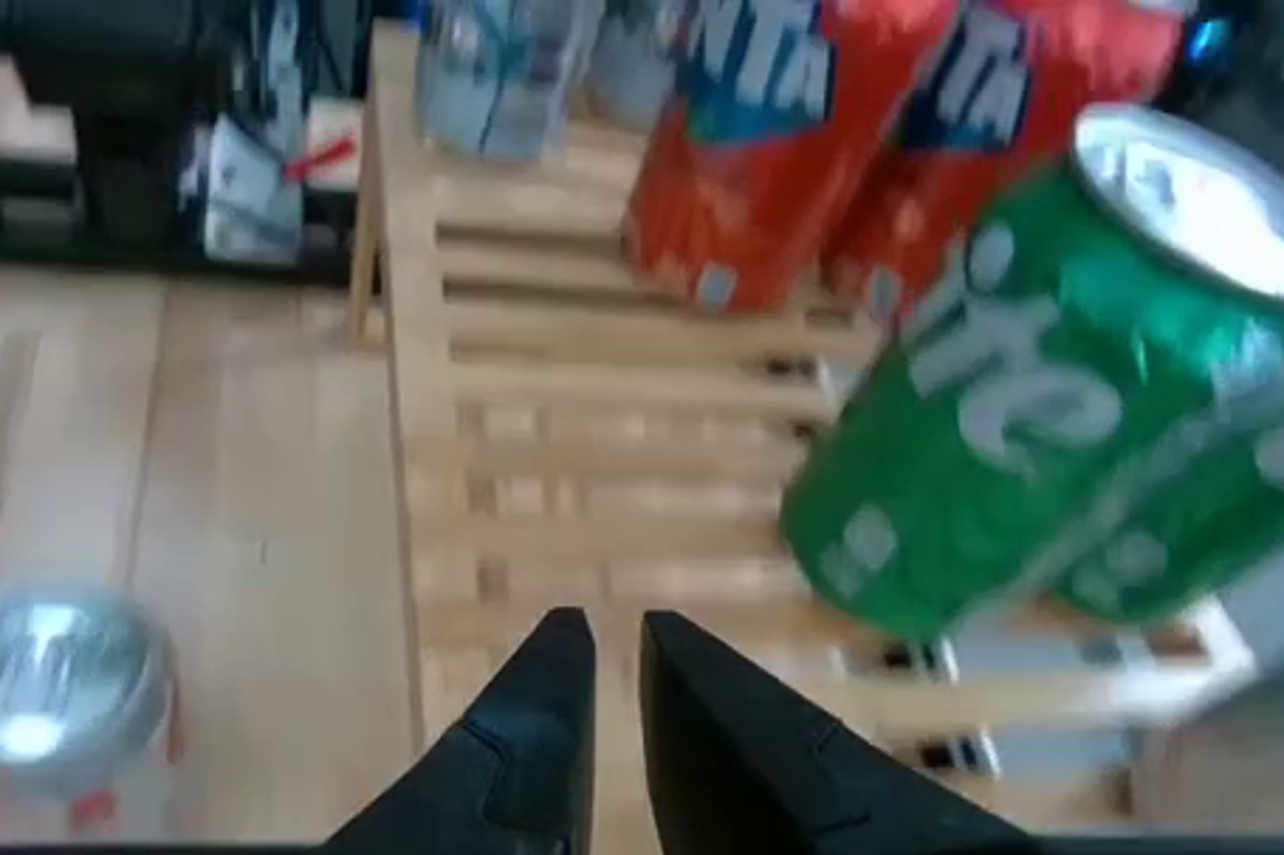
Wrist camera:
Q1. If you set aside whichever of the Sprite can near x=1133, y=292 and the red can near x=800, y=69 is farther from the camera, is the red can near x=800, y=69 what remains?
A1. no

Q2. If a strip of tape covers one side edge of the picture far enough to hide the silver can near x=55, y=723 but not the Sprite can near x=1133, y=292, which edge is it on: left or right?
A2. left

Q3. If the red can near x=800, y=69 got shoved away from the silver can near x=55, y=723, would it move to the right from the camera's view?
A3. yes

Q4. If someone at the camera is told to take the rightmost of the two, which do they pick, the Sprite can near x=1133, y=292 or the red can near x=800, y=69?
A4. the Sprite can

Q5. If you swept your eyes up from the bottom edge of the picture, which of the red can near x=800, y=69 or the Sprite can near x=1133, y=292 would you come to first?
A5. the Sprite can

